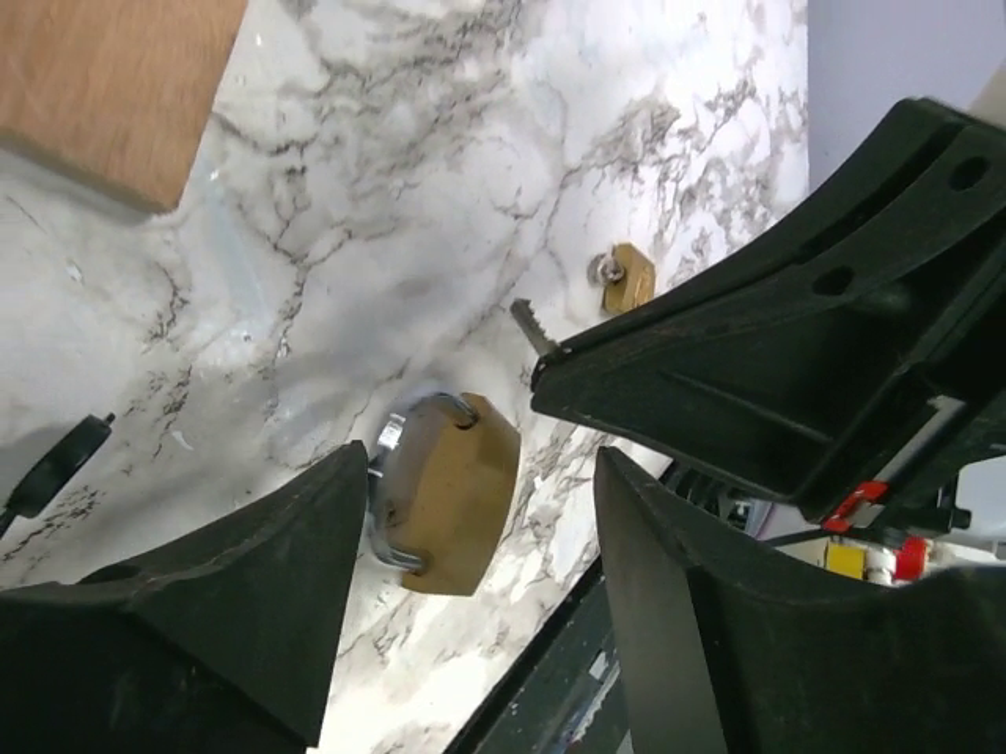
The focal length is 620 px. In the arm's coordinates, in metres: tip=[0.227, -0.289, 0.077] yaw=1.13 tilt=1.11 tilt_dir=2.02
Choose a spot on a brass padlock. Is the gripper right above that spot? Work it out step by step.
Brass padlock: at (445, 462)
Where the gripper would land: (319, 431)
Gap right in the picture ≈ 0.024 m
Gap up in the picture ≈ -0.010 m
Picture right, in the arm's axes = (cos(yaw), sin(yaw)) = (cos(1.13), sin(1.13)) = (0.427, 0.904)
Picture up, in the arm's axes = (-sin(yaw), cos(yaw)) = (-0.904, 0.427)
Move = gap right · picture right + gap up · picture up = 0.024 · (0.427, 0.904) + (-0.010) · (-0.904, 0.427) = (0.019, 0.017) m
New position = tip + move = (0.227, -0.289) + (0.019, 0.017) = (0.246, -0.272) m
Length of the move = √(0.019² + 0.017²) = 0.025 m
Lined up (within 0.02 m)? 0.025 ≥ 0.02, so no
